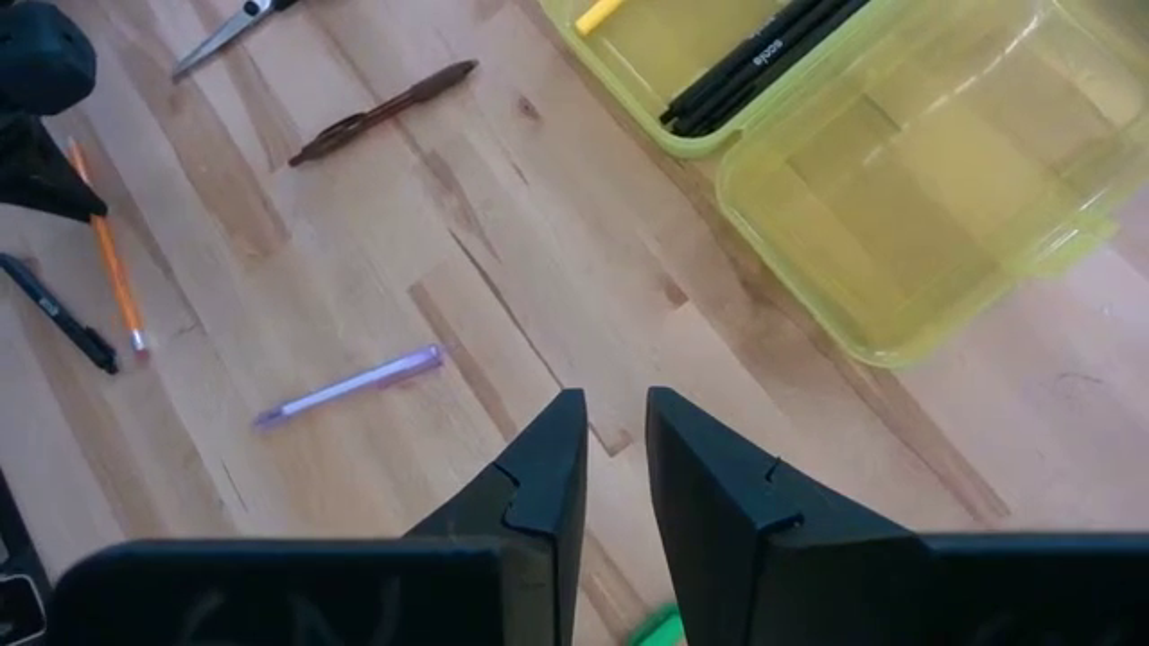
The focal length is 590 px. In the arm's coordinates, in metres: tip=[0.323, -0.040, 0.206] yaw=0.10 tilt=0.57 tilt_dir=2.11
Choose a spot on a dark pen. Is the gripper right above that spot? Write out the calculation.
Dark pen: at (449, 78)
Going straight down, the gripper lands at: (696, 411)
Gap right in the picture ~ -0.145 m
Gap up in the picture ~ 0.208 m
Picture right, in the arm's axes = (cos(yaw), sin(yaw)) = (cos(0.10), sin(0.10)) = (0.995, 0.100)
Picture up, in the arm's axes = (-sin(yaw), cos(yaw)) = (-0.100, 0.995)
Move = gap right * picture right + gap up * picture up = -0.145 * (0.995, 0.100) + 0.208 * (-0.100, 0.995) = (-0.165, 0.192) m
New position = tip + move = (0.323, -0.040) + (-0.165, 0.192) = (0.158, 0.152) m
Length of the move = sqrt((-0.165)**2 + 0.192**2) = 0.253 m
Lined up (within 0.02 m)? 0.253 >= 0.02, so no
